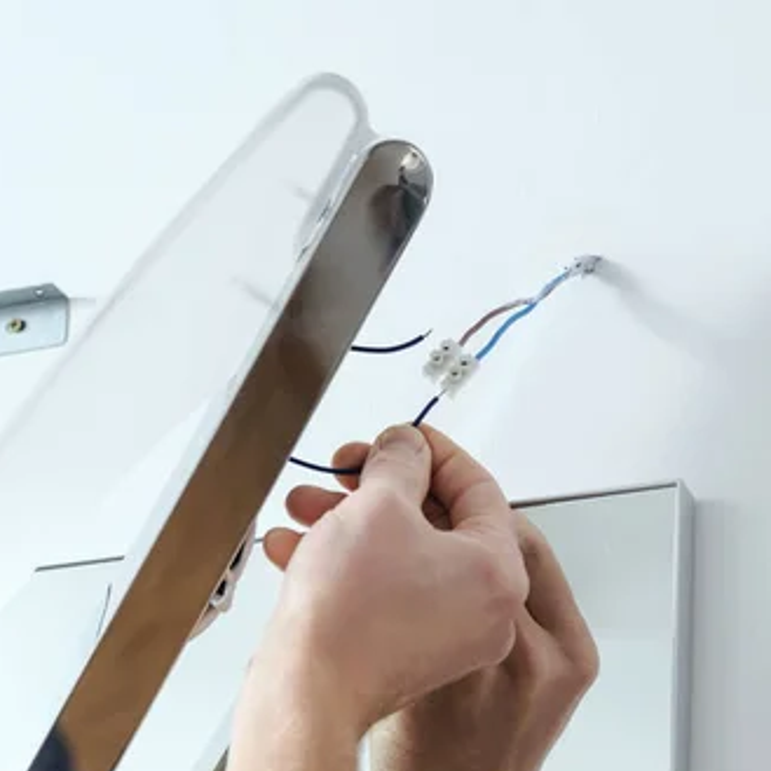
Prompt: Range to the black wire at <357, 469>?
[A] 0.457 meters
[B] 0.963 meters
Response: B

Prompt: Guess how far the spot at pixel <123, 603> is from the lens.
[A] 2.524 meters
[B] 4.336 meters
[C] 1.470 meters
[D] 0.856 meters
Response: D

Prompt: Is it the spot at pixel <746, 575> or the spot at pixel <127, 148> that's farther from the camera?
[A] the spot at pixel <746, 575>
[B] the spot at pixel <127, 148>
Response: B

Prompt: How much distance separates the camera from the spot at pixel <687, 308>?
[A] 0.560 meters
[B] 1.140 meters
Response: B

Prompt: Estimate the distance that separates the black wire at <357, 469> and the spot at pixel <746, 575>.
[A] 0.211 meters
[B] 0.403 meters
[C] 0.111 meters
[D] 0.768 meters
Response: A

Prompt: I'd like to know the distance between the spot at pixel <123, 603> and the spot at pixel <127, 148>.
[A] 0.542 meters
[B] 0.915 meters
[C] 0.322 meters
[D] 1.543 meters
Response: A

